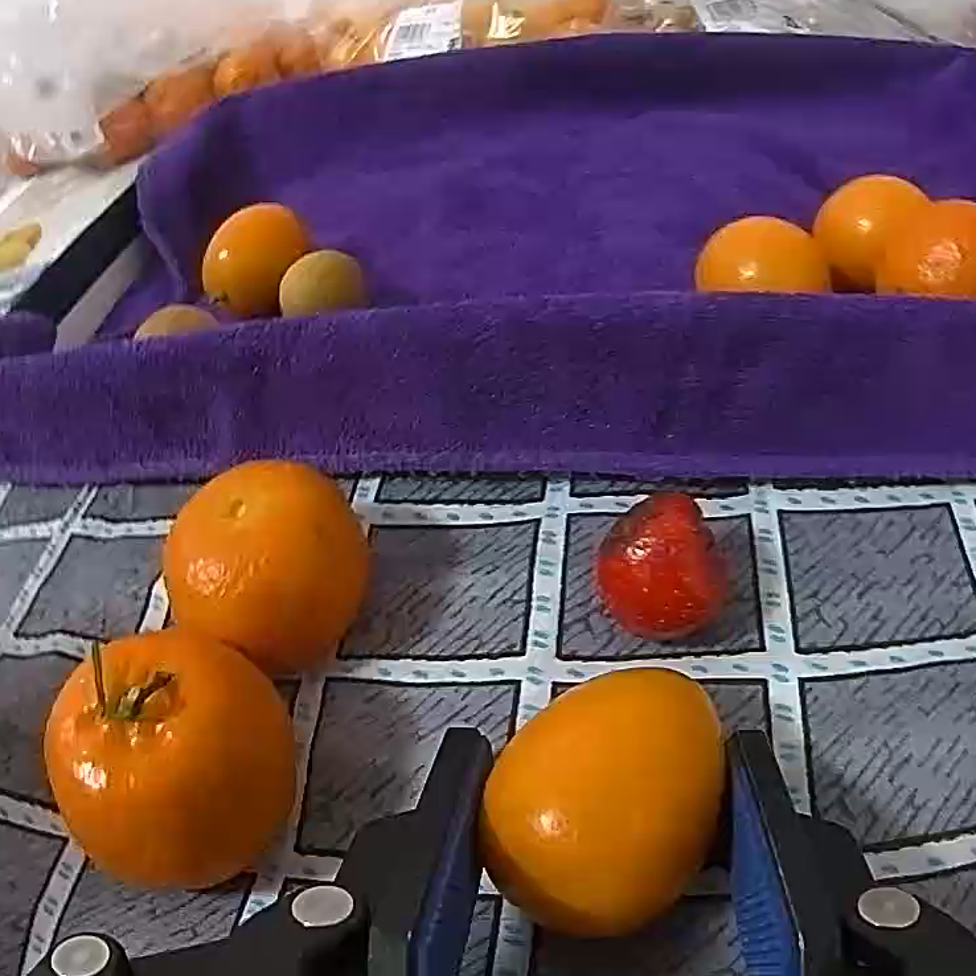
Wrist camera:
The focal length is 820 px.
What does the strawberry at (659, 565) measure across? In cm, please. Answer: 2.2 cm
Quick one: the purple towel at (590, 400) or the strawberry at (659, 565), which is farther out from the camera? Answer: It's the purple towel.
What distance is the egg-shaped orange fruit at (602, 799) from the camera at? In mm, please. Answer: I'd estimate 98 mm.
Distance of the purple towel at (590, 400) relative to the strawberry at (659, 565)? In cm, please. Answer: My estimate is 4.2 cm.
